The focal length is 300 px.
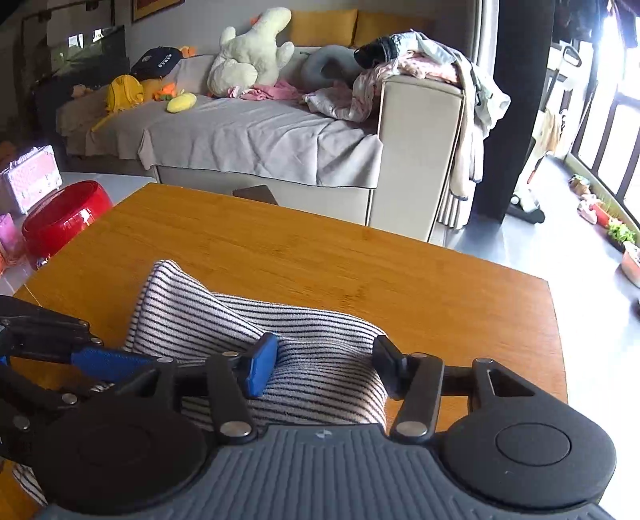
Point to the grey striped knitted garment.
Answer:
(303, 348)

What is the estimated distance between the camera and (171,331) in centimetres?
14.2

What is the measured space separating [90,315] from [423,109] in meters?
0.872

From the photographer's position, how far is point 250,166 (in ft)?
3.436

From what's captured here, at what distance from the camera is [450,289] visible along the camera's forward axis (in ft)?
0.866

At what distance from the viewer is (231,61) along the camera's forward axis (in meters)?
1.272

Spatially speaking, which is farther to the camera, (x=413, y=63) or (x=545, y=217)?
(x=545, y=217)

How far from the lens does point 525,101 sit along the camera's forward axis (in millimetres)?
912

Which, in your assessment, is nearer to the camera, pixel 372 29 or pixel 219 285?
pixel 219 285

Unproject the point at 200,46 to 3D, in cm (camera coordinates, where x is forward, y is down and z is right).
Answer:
(152.2, -159.4, -87.7)

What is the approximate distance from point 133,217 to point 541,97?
4.873 feet

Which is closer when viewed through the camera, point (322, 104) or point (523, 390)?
point (523, 390)

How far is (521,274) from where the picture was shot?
284 millimetres

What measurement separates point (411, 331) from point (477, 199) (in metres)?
1.340

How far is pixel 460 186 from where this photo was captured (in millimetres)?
951

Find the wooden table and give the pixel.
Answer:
(320, 260)

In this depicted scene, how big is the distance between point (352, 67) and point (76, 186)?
1.213 meters

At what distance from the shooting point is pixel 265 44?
1.177m

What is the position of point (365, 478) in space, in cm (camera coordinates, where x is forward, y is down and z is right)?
(4.6, 3.9, 0.8)
